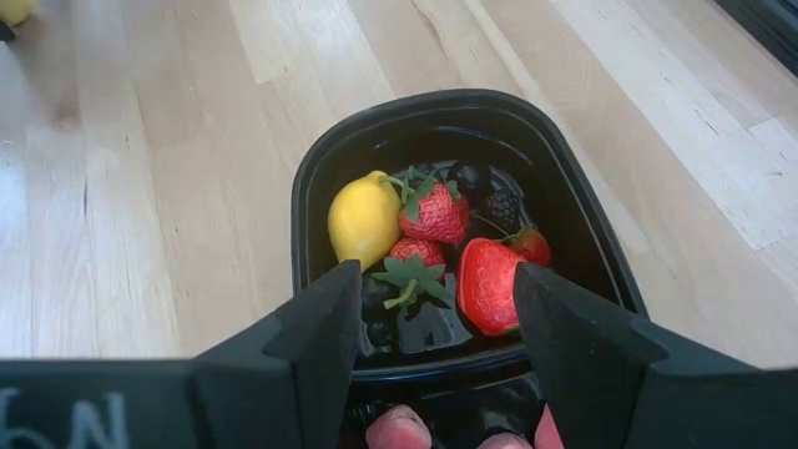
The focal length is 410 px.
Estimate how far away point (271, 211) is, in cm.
27.4
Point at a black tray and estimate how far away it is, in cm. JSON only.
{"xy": [450, 125], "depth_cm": 24.7}
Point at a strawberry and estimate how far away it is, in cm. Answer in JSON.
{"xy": [489, 261], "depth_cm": 20.7}
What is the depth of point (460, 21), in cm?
32.0
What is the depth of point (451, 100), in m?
0.24
